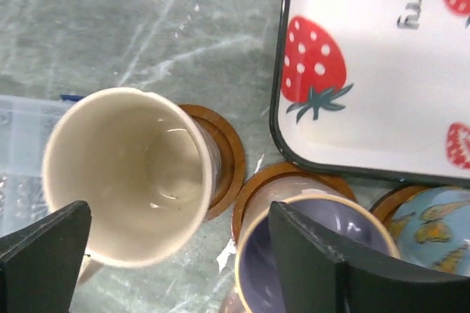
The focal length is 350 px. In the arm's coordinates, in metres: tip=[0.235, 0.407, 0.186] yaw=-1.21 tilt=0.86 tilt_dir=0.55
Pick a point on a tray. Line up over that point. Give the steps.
Tray: pixel (401, 77)
Spot straight below the gripper: (195, 198)
Offset right in the picture ≈ 0.141 m
Offset up in the picture ≈ 0.084 m
Picture right, in the arm's axes = (cos(yaw), sin(yaw)) = (cos(-1.21), sin(-1.21)) = (0.353, -0.936)
Picture up, in the arm's axes = (-sin(yaw), cos(yaw)) = (0.936, 0.353)
Move = offset right * picture right + offset up * picture up = 0.141 * (0.353, -0.936) + 0.084 * (0.936, 0.353) = (0.128, -0.102) m
New position = tip + move = (0.235, 0.407) + (0.128, -0.102) = (0.363, 0.305) m
Length of the move = sqrt(0.128^2 + (-0.102)^2) = 0.164 m
Lined up already (within 0.02 m)? 0.164 >= 0.02, so no
